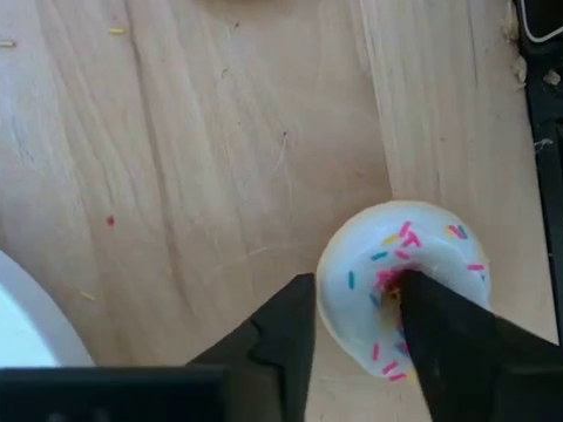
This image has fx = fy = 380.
depth difference (the spot at pixel x=280, y=230 farther than the spot at pixel x=470, y=277): 2.1 centimeters
the spot at pixel x=18, y=149 z-depth: 12.6 centimeters
the spot at pixel x=250, y=28 camera depth: 11.7 centimeters
